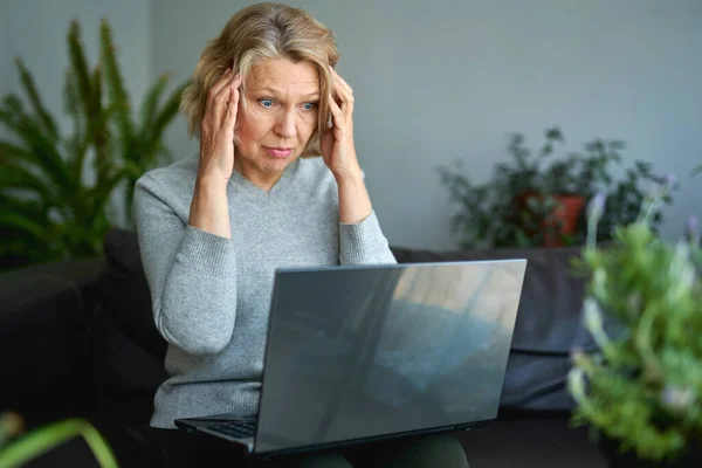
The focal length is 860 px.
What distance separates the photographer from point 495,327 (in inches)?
48.4

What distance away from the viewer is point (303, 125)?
158cm

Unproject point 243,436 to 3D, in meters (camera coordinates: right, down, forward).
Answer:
(-0.15, 0.28, 1.17)

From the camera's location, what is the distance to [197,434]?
1368 mm

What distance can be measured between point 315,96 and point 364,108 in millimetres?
2409

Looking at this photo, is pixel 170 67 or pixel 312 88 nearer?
pixel 312 88

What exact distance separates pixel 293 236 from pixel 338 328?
1.82 ft

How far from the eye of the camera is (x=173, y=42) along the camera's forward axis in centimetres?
436

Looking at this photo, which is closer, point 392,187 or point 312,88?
point 312,88

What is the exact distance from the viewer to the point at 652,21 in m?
3.47

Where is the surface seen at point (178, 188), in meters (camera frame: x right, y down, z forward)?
(-0.32, -0.08, 1.59)

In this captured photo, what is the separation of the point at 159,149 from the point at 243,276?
7.99ft

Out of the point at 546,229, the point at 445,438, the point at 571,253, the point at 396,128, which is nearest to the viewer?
the point at 445,438

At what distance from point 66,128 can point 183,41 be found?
748 mm

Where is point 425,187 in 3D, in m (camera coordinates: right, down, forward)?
(0.34, -0.21, 3.91)

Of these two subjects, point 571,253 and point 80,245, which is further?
point 80,245

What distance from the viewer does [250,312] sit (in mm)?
1543

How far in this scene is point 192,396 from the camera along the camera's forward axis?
150cm

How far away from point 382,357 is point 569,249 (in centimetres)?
100

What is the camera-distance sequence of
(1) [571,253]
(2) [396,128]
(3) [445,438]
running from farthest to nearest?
1. (2) [396,128]
2. (1) [571,253]
3. (3) [445,438]

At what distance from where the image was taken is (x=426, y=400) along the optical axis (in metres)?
1.21

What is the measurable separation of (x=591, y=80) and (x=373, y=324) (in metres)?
2.77

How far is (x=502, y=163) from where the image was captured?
372 centimetres
